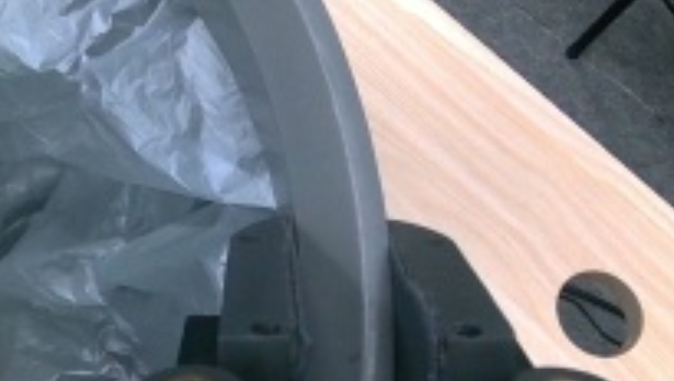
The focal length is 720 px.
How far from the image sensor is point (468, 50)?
18.51 inches

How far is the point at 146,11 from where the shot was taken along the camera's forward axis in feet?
0.44

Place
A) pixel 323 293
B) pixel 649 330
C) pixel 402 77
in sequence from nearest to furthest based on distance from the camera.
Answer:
pixel 323 293, pixel 649 330, pixel 402 77

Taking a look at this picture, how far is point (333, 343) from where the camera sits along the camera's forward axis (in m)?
0.09

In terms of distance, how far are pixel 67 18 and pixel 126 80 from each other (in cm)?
1.6

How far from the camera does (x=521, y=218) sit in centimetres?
42.9

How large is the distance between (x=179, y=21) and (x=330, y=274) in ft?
0.21

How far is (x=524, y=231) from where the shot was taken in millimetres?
426

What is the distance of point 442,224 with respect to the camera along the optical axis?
0.42 meters

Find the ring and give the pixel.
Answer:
[300, 90]

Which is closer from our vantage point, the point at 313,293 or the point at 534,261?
the point at 313,293

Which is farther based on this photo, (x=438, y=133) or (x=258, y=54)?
(x=438, y=133)

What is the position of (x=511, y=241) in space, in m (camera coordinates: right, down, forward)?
(0.099, 0.030, 0.422)

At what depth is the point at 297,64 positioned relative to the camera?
0.11 metres

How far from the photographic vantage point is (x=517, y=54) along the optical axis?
1288 mm

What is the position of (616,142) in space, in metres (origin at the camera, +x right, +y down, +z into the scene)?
(0.463, -0.077, 1.246)

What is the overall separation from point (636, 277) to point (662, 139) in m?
0.92

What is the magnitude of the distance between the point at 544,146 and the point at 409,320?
1.255ft
